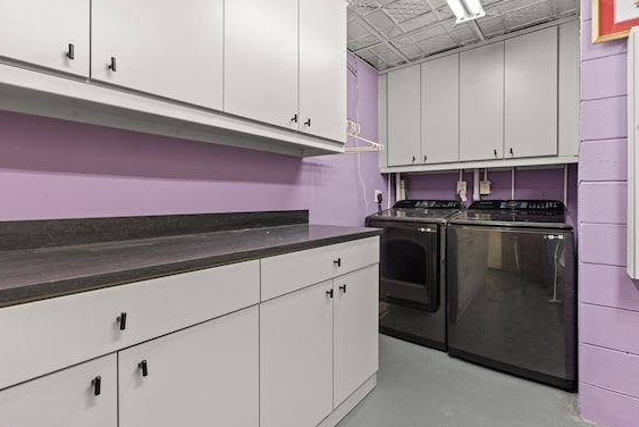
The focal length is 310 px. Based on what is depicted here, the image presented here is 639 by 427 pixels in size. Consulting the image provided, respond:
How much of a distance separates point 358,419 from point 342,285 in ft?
2.36

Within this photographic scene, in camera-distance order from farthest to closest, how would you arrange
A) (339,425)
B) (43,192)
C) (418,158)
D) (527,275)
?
1. (418,158)
2. (527,275)
3. (339,425)
4. (43,192)

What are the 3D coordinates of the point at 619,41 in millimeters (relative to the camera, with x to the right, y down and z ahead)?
(1438, -829, 1570)

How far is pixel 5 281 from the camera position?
0.64m

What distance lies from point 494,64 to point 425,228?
4.83 feet

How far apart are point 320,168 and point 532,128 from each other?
1.64 meters

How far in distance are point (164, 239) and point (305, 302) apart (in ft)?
2.33

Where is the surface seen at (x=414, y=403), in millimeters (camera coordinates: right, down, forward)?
(531, 1072, 1767)

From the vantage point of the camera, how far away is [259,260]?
3.74ft

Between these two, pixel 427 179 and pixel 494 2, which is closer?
pixel 494 2

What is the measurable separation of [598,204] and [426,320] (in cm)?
132

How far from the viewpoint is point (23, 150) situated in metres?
1.04

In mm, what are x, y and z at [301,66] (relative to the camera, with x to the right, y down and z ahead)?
(-105, -809, 1692)

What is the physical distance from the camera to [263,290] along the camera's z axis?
1158 millimetres

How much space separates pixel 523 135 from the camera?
247 cm

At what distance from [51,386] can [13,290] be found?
242 millimetres

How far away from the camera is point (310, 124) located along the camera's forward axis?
5.78 feet

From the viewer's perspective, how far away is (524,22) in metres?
2.39

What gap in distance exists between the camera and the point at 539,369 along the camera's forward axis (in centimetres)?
200

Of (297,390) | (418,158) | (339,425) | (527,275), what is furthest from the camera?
(418,158)

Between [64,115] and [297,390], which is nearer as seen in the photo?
[64,115]

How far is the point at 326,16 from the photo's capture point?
6.05 feet

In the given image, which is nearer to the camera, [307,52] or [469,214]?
[307,52]
